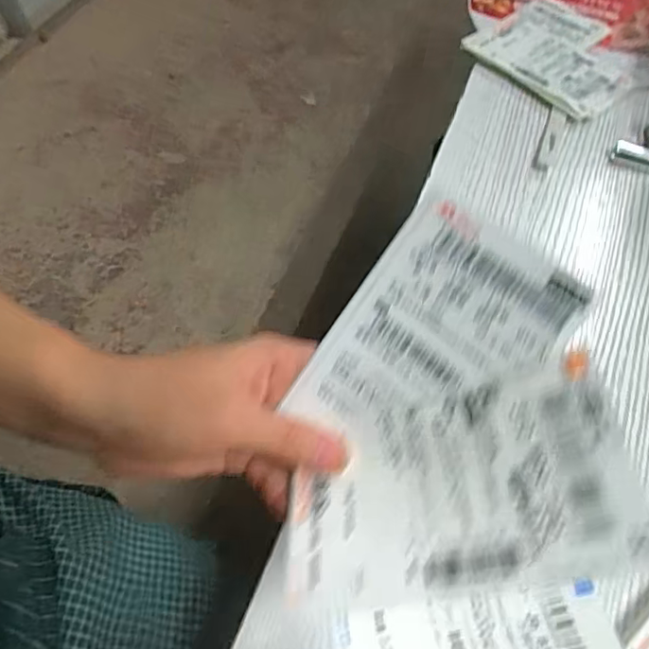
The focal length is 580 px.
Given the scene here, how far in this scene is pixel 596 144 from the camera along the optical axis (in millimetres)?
471

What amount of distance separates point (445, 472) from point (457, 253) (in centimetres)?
8.8

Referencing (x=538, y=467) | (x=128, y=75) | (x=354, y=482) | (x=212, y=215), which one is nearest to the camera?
(x=538, y=467)

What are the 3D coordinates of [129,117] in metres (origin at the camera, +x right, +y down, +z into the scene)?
(-0.495, -0.524, 1.461)

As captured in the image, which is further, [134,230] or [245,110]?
[245,110]

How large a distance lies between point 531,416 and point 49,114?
1.64m

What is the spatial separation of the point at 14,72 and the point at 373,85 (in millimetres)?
1004

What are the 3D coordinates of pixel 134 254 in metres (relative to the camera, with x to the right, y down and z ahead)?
(-0.416, -0.155, 1.275)

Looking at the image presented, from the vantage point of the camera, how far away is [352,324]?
254 mm

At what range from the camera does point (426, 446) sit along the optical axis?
0.23 metres

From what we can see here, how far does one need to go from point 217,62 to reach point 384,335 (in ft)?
4.87

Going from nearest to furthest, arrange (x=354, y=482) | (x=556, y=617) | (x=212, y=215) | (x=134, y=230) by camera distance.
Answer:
(x=354, y=482) → (x=556, y=617) → (x=134, y=230) → (x=212, y=215)

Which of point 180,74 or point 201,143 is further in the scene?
point 180,74

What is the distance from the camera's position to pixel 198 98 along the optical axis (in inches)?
60.74

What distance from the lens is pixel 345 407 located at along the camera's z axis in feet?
0.83

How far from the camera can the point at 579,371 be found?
0.21m

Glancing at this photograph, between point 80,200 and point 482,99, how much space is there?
114.1 centimetres

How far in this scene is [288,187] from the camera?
1.41 meters

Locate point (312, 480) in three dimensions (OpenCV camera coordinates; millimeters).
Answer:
(-5, 66, 248)

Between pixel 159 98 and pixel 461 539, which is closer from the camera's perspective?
pixel 461 539

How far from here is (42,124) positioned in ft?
4.89

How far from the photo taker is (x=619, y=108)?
0.49m

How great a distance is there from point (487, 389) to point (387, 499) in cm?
5.9
